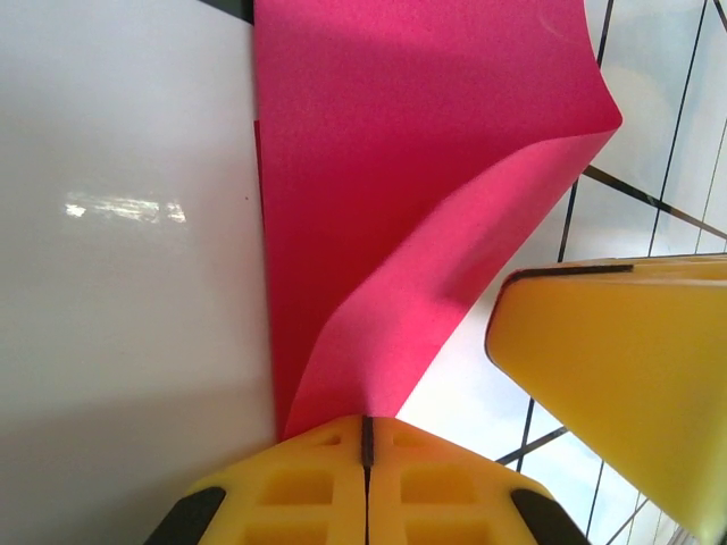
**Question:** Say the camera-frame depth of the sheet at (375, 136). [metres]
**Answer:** 0.081 metres

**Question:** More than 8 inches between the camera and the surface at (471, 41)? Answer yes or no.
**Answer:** No

